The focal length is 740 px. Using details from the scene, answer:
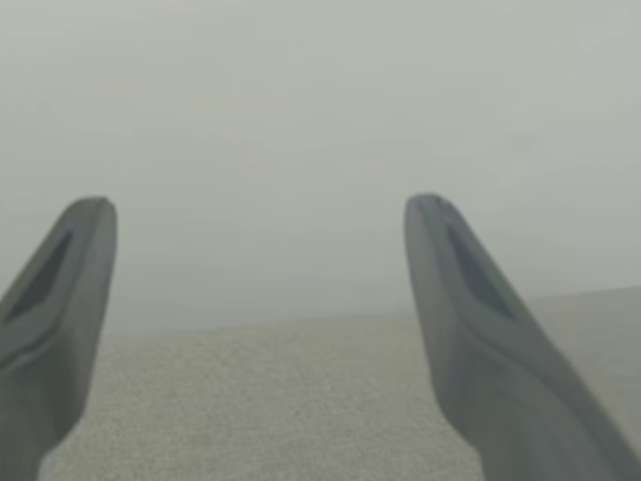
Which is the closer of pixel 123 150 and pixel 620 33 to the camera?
pixel 123 150

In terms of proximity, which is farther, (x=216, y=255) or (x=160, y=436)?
(x=216, y=255)

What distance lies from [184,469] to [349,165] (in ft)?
1.228

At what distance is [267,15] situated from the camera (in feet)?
1.850

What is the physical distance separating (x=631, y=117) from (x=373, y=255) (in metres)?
0.317

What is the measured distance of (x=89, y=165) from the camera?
55.8 centimetres

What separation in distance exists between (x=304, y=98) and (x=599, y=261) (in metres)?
0.429

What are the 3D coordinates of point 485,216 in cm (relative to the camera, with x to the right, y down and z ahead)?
(16.5, -2.6, 74.4)

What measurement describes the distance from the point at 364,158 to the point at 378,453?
1.131 feet

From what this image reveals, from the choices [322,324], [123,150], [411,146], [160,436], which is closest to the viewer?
[160,436]

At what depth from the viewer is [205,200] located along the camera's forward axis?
0.611 m

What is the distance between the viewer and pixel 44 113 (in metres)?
0.527

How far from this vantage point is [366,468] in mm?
350

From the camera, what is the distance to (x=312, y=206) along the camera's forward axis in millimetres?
657

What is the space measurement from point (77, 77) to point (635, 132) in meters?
0.576

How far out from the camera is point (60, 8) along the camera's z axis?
1.641 feet

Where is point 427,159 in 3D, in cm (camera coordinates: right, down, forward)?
(10.0, -7.7, 68.9)

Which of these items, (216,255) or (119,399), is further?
(216,255)

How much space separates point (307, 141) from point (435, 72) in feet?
0.434

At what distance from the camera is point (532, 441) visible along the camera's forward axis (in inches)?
2.82

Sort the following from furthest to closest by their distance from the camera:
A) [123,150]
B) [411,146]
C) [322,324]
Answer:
[411,146] → [123,150] → [322,324]

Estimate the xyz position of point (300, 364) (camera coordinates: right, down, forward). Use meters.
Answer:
(-0.012, 0.069, 0.427)

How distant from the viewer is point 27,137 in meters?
0.530
